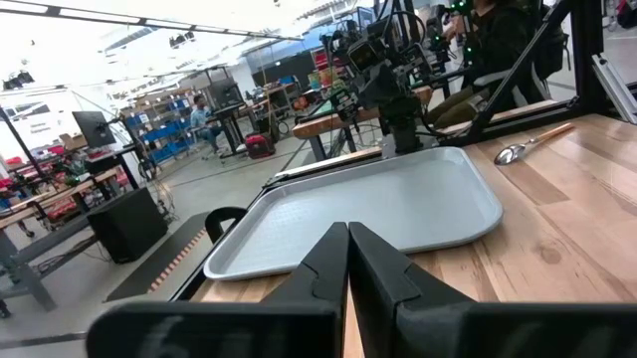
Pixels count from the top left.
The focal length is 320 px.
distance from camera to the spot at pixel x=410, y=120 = 70.8 centimeters
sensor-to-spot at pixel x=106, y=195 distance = 344.7 centimeters
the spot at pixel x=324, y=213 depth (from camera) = 61.3 centimeters
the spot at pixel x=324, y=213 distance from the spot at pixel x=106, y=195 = 365.8 centimeters
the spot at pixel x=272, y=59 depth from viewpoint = 574.4 centimeters
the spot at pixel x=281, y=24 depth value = 557.7 centimeters
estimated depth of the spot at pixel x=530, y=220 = 39.4 centimeters
